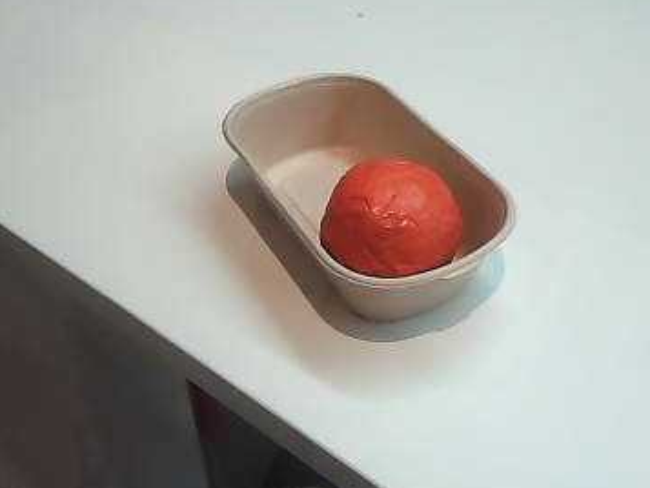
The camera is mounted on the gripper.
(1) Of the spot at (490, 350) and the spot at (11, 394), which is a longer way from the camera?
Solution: The spot at (11, 394)
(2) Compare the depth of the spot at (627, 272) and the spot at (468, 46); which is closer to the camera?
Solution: The spot at (627, 272)
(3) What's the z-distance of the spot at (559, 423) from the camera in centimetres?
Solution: Approx. 39.7 cm
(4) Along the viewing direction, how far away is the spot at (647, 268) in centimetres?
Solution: Approx. 47.0 cm
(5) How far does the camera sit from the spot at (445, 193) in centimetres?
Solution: Approx. 42.4 cm
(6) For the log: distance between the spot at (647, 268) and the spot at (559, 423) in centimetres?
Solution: Approx. 12.5 cm
